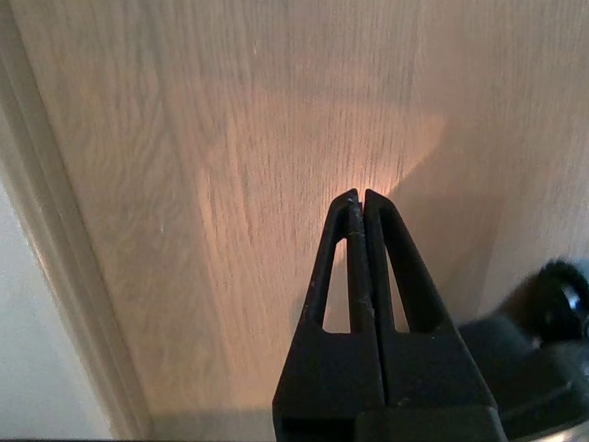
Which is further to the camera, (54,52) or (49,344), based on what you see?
(49,344)

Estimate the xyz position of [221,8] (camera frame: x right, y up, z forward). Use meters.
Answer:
(-0.067, 0.195, 0.392)

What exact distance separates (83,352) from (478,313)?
520mm

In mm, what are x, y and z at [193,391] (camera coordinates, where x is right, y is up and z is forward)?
(-159, -267, 665)

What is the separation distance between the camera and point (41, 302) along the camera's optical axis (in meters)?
0.453

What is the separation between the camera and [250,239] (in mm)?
521

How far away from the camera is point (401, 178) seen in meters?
0.480

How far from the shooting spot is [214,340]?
1.995 ft

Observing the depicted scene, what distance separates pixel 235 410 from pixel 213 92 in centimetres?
51.2

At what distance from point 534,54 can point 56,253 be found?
529 mm

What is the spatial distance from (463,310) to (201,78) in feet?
1.492

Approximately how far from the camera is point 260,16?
1.296 feet

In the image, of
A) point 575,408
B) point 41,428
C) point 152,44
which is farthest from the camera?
point 41,428

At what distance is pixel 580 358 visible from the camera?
365mm

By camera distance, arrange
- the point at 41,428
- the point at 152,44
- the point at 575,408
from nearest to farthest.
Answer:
the point at 575,408
the point at 152,44
the point at 41,428

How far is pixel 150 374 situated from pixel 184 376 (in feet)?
0.160

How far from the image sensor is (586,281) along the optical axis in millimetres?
447

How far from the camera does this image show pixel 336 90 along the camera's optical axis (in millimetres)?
430

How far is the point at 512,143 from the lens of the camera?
45.6cm

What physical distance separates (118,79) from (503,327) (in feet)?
1.697

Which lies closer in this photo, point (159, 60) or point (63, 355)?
point (159, 60)

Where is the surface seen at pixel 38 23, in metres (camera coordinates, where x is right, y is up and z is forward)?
(-0.229, 0.178, 0.396)

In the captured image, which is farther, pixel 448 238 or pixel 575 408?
pixel 448 238
